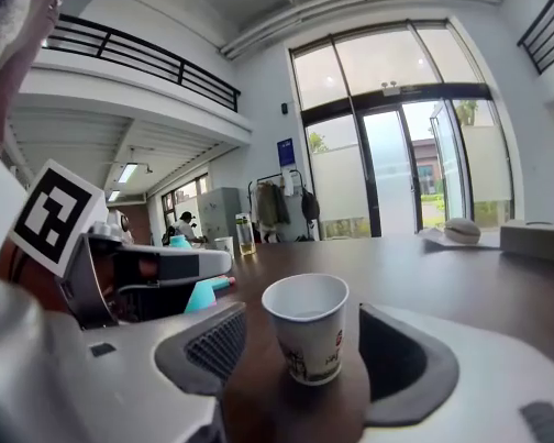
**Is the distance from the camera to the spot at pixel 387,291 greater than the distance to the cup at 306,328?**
yes

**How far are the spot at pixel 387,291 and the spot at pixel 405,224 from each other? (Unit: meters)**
Close to 2.639 m.

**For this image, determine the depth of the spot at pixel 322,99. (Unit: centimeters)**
256.0 cm.

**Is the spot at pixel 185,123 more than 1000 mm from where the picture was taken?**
yes

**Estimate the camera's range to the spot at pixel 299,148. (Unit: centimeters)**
Depth: 261.8 cm.

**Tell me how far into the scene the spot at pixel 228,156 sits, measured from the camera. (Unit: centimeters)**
The spot at pixel 228,156 sits about 352.3 cm away.

